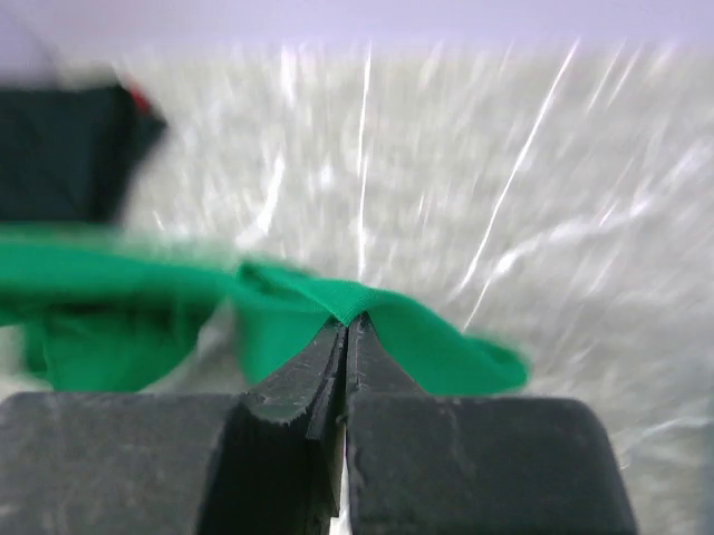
Range to pixel x=384, y=114? Answer in mm. No need to be exact.

513 mm from the camera.

From where this photo was taken, how far away is pixel x=382, y=197? Answer in mm. No need to be exact.

Estimated at 471 mm.

In this image, is pixel x=224, y=386 over 200 mm away from the camera? Yes or no?

yes

Estimate how far from the lens pixel x=319, y=128 is. Answer in mm. No need to be exact.

Approximately 528 mm.

